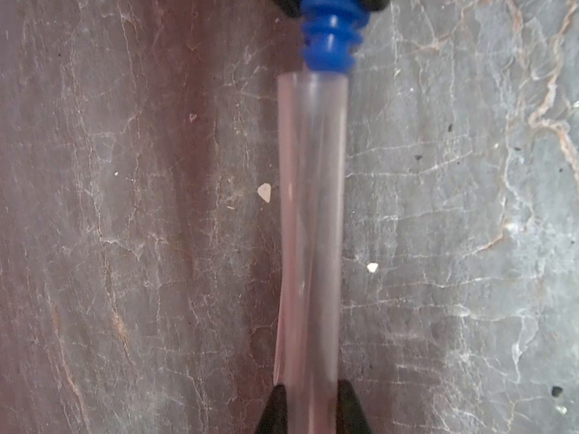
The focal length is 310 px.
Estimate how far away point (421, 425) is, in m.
0.137
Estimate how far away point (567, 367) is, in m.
0.109
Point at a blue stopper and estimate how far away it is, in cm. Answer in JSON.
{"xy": [335, 16], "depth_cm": 6.6}
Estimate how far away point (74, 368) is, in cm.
27.9
